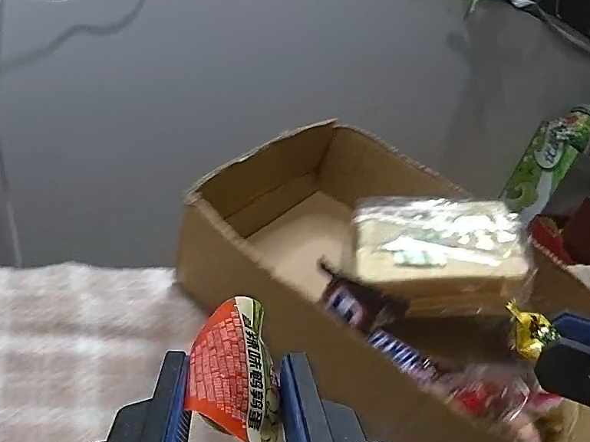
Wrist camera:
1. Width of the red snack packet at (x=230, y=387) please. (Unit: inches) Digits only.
0.8
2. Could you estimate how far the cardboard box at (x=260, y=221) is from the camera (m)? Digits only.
0.319
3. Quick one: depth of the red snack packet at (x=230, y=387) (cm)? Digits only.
10.5
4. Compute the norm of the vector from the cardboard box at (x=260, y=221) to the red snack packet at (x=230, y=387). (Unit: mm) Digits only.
220
